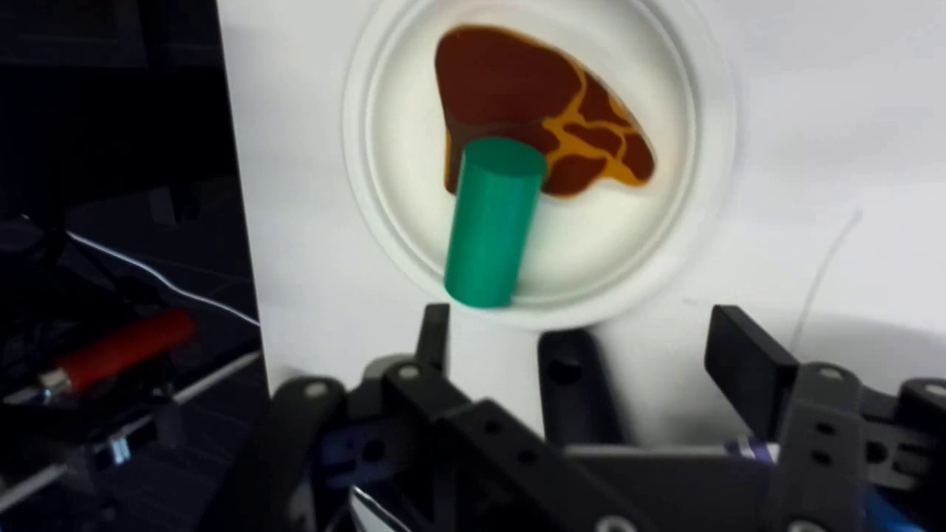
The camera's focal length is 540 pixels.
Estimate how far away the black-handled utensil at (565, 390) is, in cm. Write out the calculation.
Actual size ≈ 2.8 cm
Edges: (541, 393), (608, 385)
Size in pixels = √((608 − 541)² + (393 − 385)²) = 67 px
Distance = focal length × actual size ÷ size in pixels = 540 × 2.8 ÷ 67 = 22.6 cm
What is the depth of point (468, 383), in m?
0.268
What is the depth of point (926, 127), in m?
0.175
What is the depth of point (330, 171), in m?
0.256
